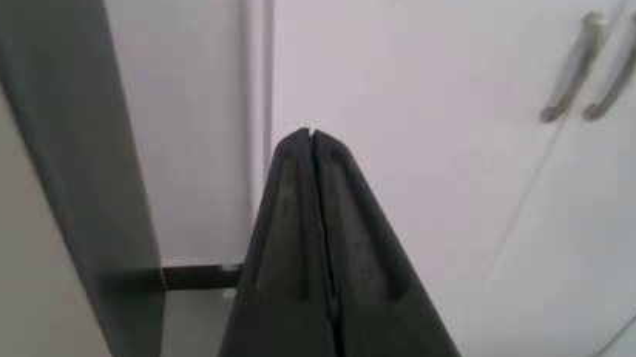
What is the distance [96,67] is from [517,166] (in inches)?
14.07

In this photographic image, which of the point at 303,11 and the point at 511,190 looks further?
the point at 511,190

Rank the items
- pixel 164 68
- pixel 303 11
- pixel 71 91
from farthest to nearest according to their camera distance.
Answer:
pixel 164 68
pixel 71 91
pixel 303 11

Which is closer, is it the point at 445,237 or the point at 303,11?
the point at 303,11

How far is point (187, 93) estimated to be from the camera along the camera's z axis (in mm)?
534

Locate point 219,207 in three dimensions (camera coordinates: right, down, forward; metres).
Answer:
(-0.128, 0.038, 0.647)

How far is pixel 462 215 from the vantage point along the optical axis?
39.6cm

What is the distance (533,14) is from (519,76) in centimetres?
4.0

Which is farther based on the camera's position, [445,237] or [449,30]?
[445,237]

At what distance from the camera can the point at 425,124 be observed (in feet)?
1.103

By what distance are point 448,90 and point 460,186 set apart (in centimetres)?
8.3

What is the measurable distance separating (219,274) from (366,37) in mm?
518

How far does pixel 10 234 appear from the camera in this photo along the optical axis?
0.356 meters

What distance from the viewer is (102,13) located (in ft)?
1.484

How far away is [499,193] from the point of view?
38.8cm

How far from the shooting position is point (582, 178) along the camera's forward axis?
0.390 metres

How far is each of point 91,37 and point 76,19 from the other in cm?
3.4

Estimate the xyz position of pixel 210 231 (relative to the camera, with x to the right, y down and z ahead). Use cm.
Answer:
(-14.5, 7.0, 67.3)

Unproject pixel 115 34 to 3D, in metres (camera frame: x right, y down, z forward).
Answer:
(-0.202, -0.143, 0.483)

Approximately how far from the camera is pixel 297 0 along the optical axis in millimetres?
271

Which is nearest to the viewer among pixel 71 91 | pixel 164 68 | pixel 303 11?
pixel 303 11

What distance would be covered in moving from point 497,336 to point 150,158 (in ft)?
1.396

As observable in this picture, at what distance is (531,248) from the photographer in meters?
0.438
